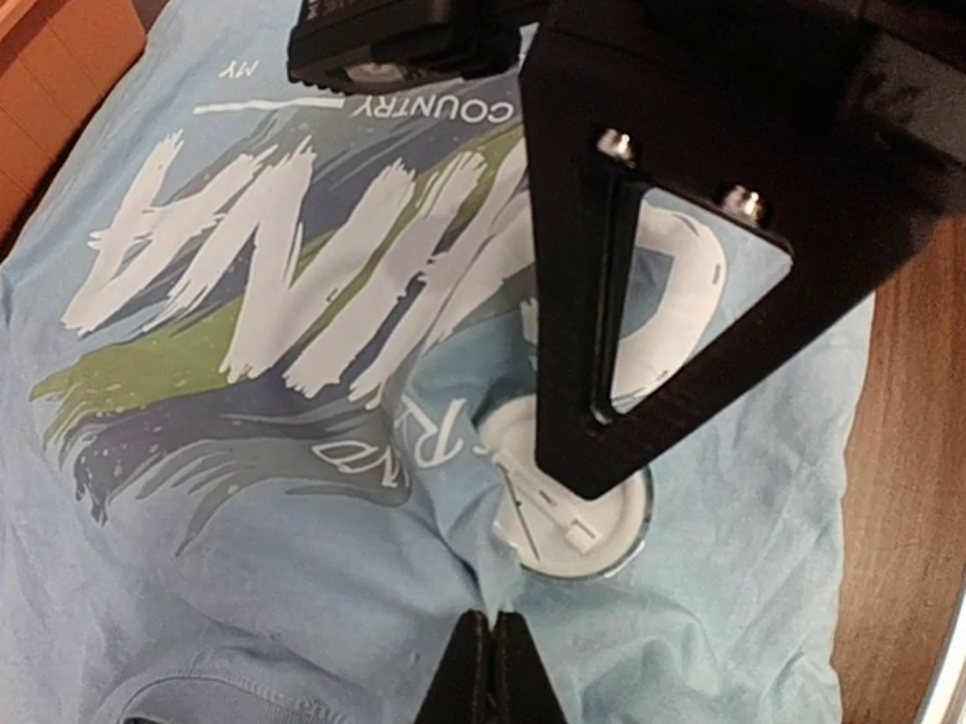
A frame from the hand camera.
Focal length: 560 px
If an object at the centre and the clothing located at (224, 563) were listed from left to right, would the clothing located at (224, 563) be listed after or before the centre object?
before

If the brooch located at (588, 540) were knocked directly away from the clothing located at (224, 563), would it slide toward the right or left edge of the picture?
right

